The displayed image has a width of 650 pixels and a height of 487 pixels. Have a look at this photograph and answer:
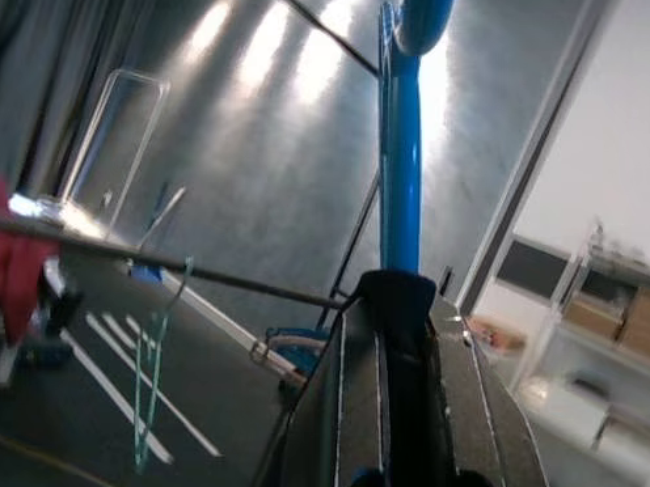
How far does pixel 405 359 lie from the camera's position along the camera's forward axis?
8.4 cm

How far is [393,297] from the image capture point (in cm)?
9.0

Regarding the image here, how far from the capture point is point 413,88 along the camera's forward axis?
0.319 feet

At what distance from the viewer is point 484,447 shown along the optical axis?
0.067 m

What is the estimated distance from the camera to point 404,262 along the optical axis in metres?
0.092

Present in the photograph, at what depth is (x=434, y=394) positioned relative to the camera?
0.247ft

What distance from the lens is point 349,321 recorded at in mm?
88

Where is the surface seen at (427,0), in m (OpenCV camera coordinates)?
(0.020, -0.046, 0.099)

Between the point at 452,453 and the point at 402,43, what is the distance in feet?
0.237

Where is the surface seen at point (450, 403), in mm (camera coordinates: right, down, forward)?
(17, 22, 71)

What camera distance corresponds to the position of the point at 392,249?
93 mm

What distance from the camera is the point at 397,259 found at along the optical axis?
9.2cm

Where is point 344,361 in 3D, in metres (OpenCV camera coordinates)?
(0.003, 0.018, 0.079)
